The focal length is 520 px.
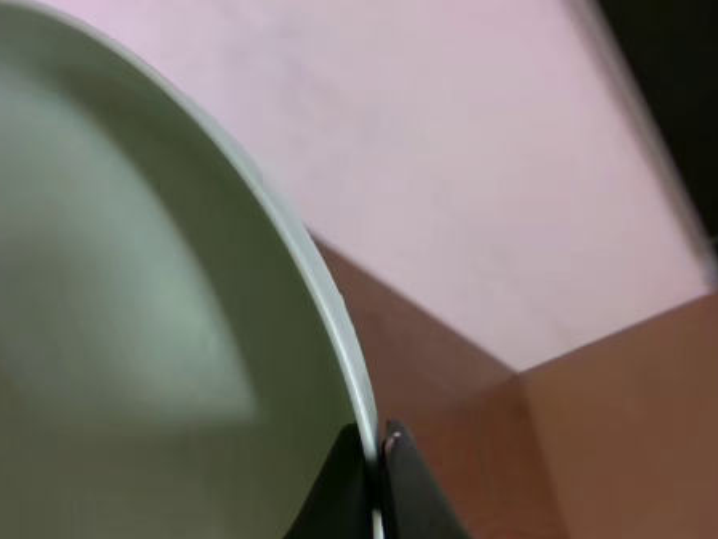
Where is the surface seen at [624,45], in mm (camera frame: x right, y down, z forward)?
(256, -216, 499)

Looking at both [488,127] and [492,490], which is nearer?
[488,127]

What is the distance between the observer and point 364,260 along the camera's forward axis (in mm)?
690

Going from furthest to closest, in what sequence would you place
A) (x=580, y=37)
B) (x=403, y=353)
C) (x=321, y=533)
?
(x=403, y=353), (x=580, y=37), (x=321, y=533)

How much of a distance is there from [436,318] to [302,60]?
470 mm

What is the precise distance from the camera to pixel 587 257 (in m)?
0.74

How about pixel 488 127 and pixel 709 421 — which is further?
pixel 709 421

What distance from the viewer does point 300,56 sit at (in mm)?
466

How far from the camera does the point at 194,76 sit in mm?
466

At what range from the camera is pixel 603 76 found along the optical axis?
522mm

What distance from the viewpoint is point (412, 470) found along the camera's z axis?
0.07 metres

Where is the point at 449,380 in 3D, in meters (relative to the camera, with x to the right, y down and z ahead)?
(0.134, 0.164, 0.766)

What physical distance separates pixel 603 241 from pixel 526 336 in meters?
0.23

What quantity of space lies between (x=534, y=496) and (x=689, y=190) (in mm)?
497

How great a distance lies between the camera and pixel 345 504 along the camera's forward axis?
0.212 feet

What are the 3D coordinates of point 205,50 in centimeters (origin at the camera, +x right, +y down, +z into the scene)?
(-13.2, -18.9, 44.9)

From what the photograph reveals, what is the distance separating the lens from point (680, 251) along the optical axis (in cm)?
75.2

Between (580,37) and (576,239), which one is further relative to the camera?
(576,239)

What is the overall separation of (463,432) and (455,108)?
0.44 metres

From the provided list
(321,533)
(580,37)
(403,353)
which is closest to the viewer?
(321,533)

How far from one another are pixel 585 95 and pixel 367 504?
0.56 m

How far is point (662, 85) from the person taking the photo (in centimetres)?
54.0
